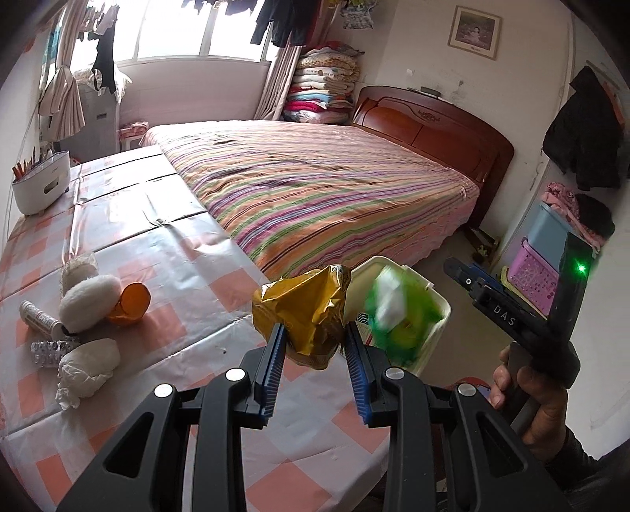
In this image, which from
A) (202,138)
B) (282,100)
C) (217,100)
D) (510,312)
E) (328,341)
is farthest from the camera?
(282,100)

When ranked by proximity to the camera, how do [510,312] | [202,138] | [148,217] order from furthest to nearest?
[202,138]
[148,217]
[510,312]

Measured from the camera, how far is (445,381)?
76.4 cm

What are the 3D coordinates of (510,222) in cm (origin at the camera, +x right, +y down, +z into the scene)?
(170.0, -39.2, 156.1)

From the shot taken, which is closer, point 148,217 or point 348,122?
point 148,217

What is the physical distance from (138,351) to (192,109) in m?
2.704

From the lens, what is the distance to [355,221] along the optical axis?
1.705ft

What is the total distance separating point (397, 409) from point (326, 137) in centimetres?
149.9

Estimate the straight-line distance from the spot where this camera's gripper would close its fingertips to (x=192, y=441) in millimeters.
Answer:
148

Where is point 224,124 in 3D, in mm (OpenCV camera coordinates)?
(-510, -807, 1125)

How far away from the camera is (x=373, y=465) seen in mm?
165

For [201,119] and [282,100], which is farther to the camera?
[282,100]

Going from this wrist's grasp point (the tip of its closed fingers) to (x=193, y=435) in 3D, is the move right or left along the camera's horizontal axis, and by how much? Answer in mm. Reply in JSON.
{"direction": "left", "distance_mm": 100}

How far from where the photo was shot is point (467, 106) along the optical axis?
4.758ft

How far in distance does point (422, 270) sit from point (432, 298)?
970 mm

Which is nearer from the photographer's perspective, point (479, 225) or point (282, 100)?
point (479, 225)

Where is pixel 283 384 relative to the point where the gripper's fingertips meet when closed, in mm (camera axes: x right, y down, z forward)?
(-31, 81, 88)

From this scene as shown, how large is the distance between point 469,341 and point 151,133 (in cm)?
197.6

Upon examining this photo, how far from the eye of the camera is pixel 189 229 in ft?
1.227

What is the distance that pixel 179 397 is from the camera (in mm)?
67

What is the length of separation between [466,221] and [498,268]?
25.67 inches

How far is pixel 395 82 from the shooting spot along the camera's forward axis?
5.987 feet

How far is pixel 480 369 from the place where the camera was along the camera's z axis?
818mm

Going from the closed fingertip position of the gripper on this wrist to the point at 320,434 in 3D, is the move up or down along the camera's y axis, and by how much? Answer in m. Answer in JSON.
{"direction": "down", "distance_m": 0.119}

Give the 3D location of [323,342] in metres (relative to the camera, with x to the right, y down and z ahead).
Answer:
(0.004, 0.035, 0.109)

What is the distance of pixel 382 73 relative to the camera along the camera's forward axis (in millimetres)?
1878

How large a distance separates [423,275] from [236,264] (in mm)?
1144
